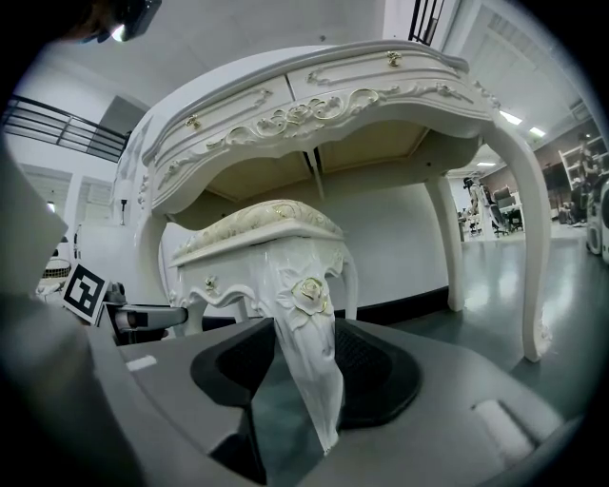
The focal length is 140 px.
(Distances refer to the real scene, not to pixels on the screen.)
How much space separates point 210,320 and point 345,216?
36.44 inches

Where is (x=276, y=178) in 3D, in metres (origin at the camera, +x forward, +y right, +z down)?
(0.433, -0.095, -0.228)

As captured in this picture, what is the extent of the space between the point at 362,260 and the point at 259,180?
0.461 metres

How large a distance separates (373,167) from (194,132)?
1.713ft

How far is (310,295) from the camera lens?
0.311 ft

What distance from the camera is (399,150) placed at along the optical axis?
1.184ft

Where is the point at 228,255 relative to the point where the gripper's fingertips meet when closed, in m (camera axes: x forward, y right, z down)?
(0.009, -0.059, -0.047)

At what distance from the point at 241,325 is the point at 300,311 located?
1.55 inches

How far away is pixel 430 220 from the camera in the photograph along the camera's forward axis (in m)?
0.465

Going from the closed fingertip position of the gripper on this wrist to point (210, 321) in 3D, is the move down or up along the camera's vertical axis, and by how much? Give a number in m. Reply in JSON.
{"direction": "down", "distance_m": 0.386}

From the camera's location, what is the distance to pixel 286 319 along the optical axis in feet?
0.308

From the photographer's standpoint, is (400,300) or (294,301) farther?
(400,300)

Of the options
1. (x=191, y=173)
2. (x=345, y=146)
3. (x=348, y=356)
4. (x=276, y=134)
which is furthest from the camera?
(x=345, y=146)

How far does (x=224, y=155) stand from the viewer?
7.62 inches

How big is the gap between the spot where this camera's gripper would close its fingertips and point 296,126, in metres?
0.230

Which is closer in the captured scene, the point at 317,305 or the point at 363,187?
the point at 317,305

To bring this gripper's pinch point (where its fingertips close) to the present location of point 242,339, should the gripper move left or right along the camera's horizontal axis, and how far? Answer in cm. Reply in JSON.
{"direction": "left", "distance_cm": 2.6}

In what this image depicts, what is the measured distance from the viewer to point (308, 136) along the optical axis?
0.168 meters

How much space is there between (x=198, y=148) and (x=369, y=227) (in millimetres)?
553

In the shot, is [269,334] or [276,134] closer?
[269,334]

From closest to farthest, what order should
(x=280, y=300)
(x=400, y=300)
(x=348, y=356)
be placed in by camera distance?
(x=348, y=356) → (x=280, y=300) → (x=400, y=300)

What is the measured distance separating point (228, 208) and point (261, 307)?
1.838 feet

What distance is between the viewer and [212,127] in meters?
0.195

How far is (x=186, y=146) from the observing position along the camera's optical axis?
19.7 centimetres

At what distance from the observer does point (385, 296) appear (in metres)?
0.514

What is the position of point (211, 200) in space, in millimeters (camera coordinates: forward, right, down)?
(513, -385, -200)

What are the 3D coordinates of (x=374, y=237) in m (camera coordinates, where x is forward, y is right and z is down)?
(0.517, 0.261, -0.044)
